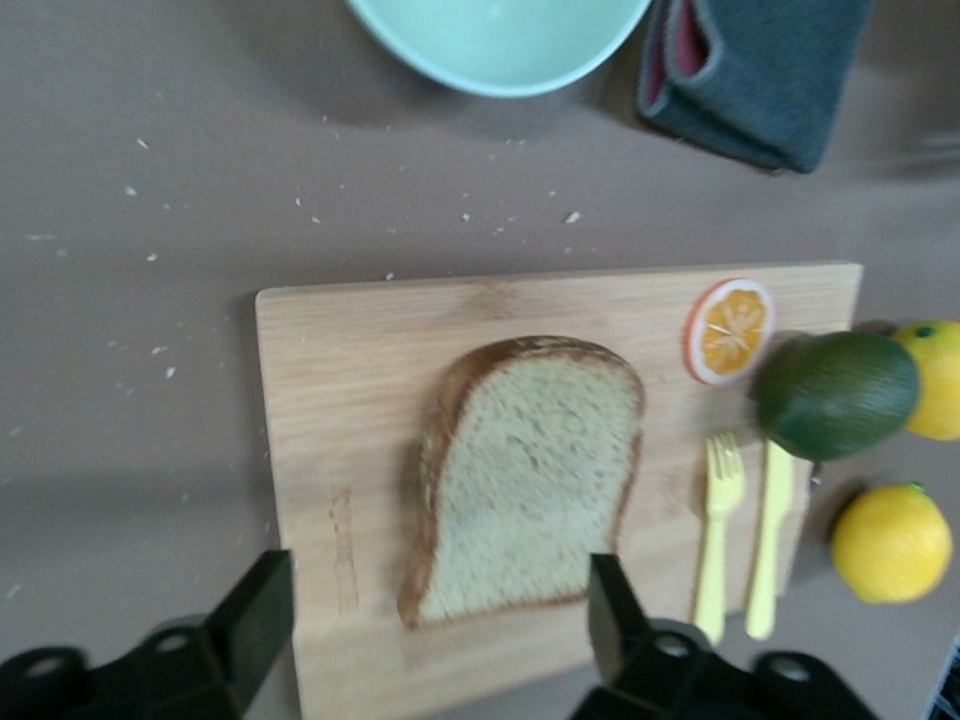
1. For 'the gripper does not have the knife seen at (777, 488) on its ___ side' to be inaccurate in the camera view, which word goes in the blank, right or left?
right
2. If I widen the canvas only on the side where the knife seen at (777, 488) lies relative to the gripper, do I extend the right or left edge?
right
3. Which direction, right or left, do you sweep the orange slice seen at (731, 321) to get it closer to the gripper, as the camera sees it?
left
